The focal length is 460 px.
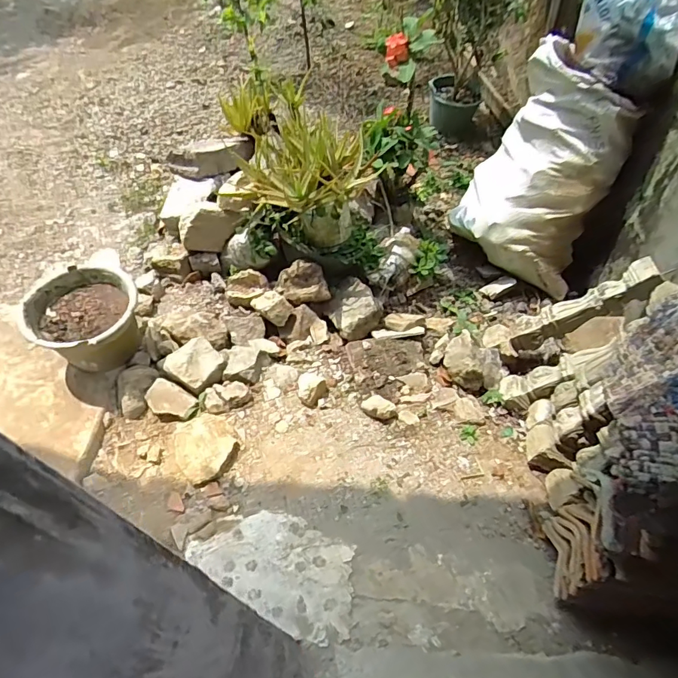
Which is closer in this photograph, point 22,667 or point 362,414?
point 22,667

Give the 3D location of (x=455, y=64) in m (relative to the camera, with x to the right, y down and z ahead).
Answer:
(0.596, -1.397, 2.330)

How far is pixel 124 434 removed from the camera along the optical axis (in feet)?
4.300

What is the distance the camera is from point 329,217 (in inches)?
58.50

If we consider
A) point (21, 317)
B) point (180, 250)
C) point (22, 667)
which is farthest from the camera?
point (180, 250)

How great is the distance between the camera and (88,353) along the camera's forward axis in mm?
1301

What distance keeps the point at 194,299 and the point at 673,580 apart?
1504 mm

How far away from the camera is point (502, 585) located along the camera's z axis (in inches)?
40.45

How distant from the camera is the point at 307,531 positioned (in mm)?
1115

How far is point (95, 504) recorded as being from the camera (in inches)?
8.43

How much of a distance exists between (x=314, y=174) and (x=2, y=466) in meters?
1.323

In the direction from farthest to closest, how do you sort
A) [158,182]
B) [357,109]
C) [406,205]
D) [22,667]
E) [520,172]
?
1. [357,109]
2. [158,182]
3. [406,205]
4. [520,172]
5. [22,667]

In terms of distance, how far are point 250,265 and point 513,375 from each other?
3.139ft

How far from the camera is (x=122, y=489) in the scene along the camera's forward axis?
1.211 metres

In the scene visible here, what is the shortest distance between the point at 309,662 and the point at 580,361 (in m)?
0.951

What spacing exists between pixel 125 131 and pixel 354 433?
204.0 centimetres

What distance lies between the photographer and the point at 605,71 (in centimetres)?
128.3

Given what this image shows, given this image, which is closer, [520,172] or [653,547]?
[653,547]

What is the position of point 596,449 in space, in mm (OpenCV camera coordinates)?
(570, 244, 1012)

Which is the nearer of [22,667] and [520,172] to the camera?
[22,667]

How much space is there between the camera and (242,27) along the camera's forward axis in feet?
7.918

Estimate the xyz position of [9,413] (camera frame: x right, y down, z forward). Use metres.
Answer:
(-0.939, 0.212, 1.305)

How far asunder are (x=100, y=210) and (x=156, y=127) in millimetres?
608
